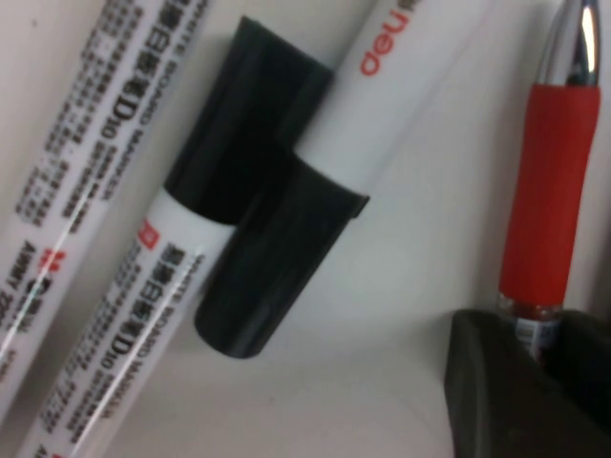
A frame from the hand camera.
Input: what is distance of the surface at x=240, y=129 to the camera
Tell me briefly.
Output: About 0.086 meters.
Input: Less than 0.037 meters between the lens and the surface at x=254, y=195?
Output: no
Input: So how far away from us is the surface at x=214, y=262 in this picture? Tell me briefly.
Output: Looks like 0.096 meters.
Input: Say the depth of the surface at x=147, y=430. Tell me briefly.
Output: It's roughly 0.117 meters from the lens.
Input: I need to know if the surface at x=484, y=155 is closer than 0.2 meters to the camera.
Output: yes
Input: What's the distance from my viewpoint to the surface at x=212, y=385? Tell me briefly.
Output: The camera is 0.113 meters from the surface at x=212, y=385.
